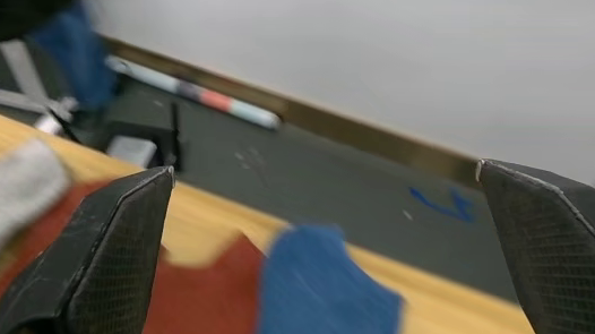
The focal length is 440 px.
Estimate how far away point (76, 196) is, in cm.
33.3
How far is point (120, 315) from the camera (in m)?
0.072
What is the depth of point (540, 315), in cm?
8.0
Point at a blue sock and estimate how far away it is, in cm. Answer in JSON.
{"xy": [316, 314], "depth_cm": 27.5}
